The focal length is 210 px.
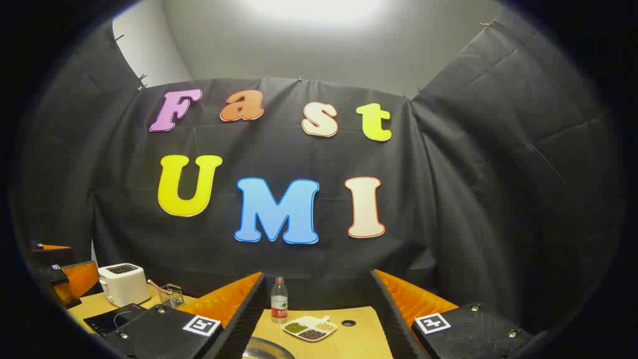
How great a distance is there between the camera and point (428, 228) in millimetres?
751

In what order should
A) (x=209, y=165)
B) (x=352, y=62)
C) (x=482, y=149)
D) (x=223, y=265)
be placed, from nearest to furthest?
(x=482, y=149) → (x=223, y=265) → (x=209, y=165) → (x=352, y=62)

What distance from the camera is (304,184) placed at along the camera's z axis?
862 millimetres

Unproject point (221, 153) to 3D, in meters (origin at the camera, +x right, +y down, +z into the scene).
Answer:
(-0.471, -0.153, 0.880)

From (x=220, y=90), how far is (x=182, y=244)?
1.025 metres

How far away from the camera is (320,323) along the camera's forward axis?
524mm

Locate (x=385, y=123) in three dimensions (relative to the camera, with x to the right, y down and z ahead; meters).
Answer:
(0.373, -0.365, 1.043)

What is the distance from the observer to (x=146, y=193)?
71.6cm

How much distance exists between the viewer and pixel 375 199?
2.801 ft

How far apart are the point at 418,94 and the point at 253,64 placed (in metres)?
2.079

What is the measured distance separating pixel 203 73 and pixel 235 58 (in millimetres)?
521

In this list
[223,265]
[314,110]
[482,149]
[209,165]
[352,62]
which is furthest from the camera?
[352,62]

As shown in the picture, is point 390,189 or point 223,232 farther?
point 390,189

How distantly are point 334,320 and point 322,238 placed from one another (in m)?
0.386

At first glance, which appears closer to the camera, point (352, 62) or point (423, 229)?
point (423, 229)

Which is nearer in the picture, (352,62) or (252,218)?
(252,218)

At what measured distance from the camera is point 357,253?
2.513 ft

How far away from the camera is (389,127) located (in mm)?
1036

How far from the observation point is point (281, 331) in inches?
18.59

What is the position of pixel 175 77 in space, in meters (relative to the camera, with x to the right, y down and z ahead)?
(-1.810, -1.536, 1.720)

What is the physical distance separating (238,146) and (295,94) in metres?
0.491

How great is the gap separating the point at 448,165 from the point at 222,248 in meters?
1.083

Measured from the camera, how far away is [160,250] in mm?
659
